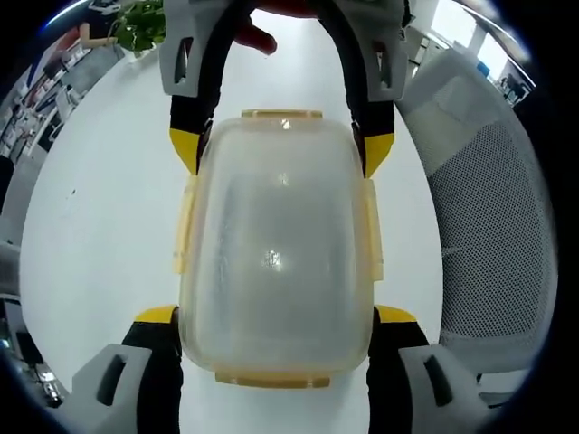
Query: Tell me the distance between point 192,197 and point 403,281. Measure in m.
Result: 0.201m
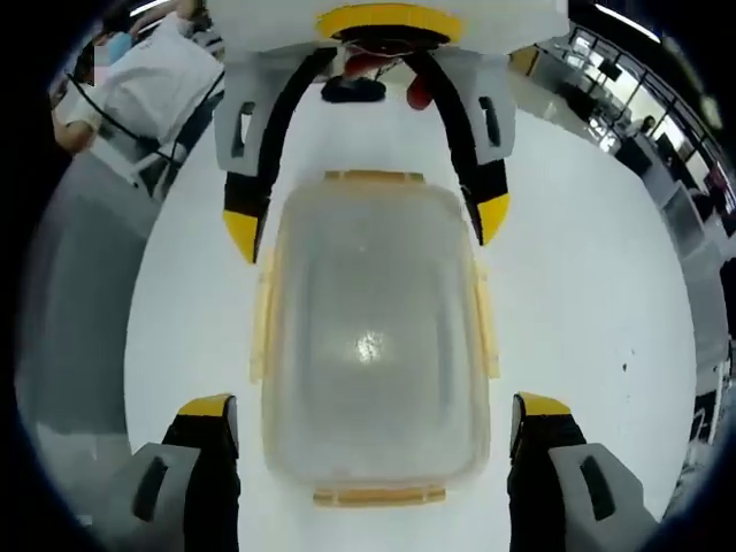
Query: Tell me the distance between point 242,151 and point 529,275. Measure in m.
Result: 0.247m
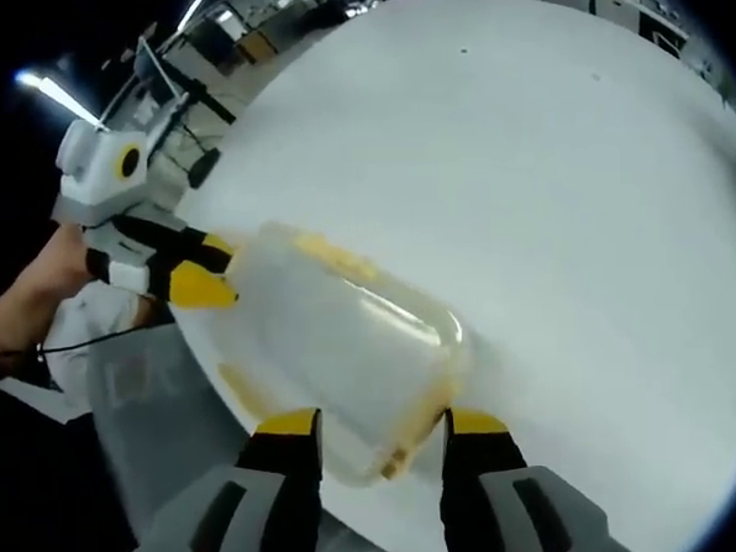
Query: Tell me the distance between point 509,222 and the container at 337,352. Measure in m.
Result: 0.170m
